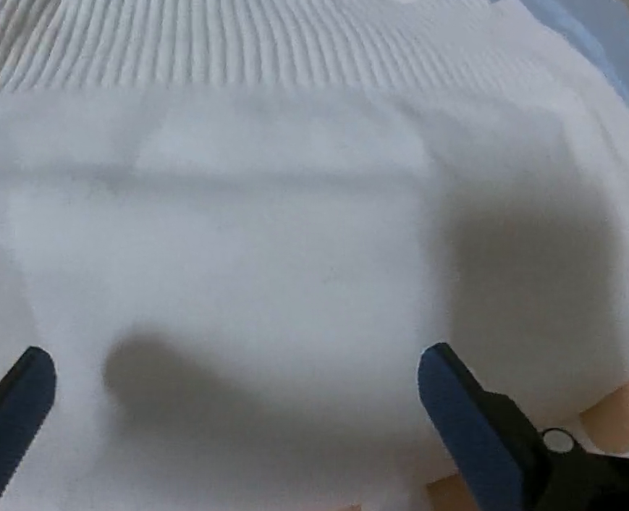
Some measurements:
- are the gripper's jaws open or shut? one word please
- open
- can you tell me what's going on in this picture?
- a gripper with two dark fingers is held over a piece of white fabric with a ribbed section along the top.
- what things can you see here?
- white ribbed fabric, dark gripper fingers, bits of blue and tan
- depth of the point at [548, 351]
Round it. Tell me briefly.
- Somewhere near 17 centimetres.
